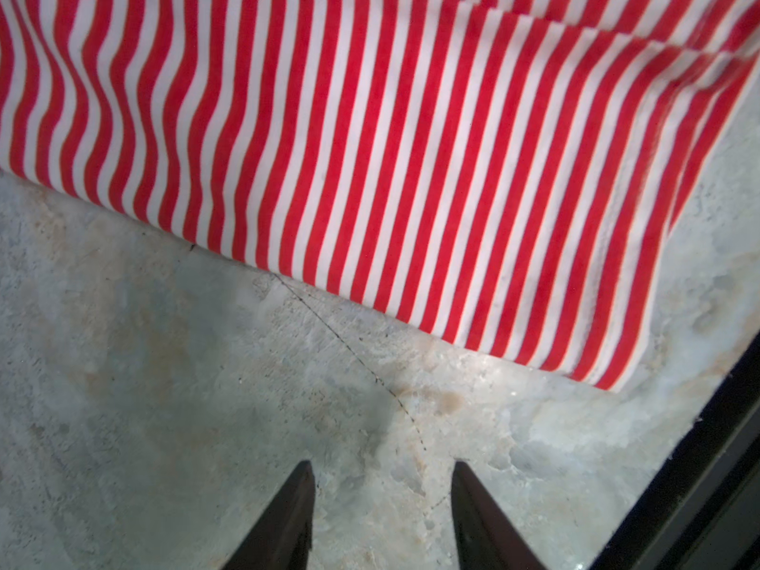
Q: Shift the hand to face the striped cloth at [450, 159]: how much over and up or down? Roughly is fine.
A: 25 mm right and 76 mm up
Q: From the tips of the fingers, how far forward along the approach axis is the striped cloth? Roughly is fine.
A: Roughly 58 mm
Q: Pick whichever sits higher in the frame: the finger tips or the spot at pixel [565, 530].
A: The finger tips
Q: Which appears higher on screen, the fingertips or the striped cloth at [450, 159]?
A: The striped cloth at [450, 159]
